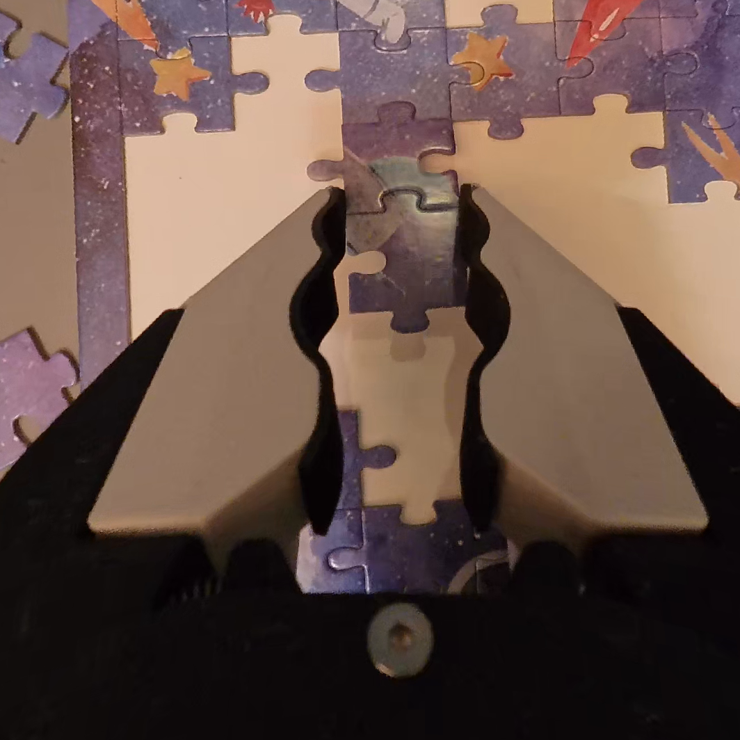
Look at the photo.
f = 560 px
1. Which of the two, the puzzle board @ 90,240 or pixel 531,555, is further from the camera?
puzzle board @ 90,240
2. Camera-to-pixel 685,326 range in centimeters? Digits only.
15.7
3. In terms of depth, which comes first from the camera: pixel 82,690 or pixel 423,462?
pixel 82,690
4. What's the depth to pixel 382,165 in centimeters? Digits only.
15.3
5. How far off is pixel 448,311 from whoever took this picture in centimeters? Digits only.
16.0
